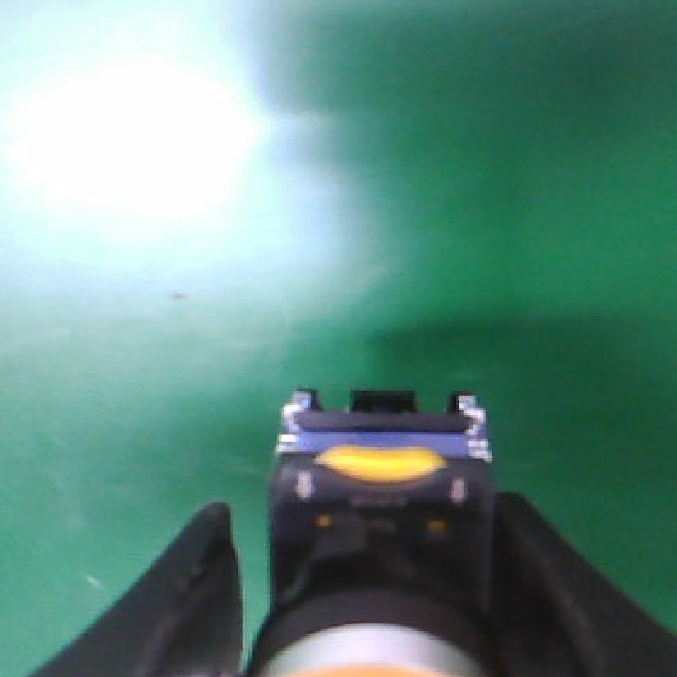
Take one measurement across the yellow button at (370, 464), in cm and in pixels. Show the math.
Real size ≈ 1.6 cm
Opposite edges: (317, 463), (444, 466)
Size in the image = √((444 - 317)² + (466 - 463)²) = 127 px
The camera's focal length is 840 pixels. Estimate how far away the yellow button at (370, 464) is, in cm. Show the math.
Distance = focal length · real size / size in the image = 840 · 1.6 / 127 = 10.6 cm
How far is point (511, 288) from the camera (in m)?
0.159
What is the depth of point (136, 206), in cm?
15.6
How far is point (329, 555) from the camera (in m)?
0.099
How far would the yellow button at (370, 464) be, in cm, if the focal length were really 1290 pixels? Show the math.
Distance = focal length · real size / size in the image = 1290 · 1.6 / 127 = 16.3 cm
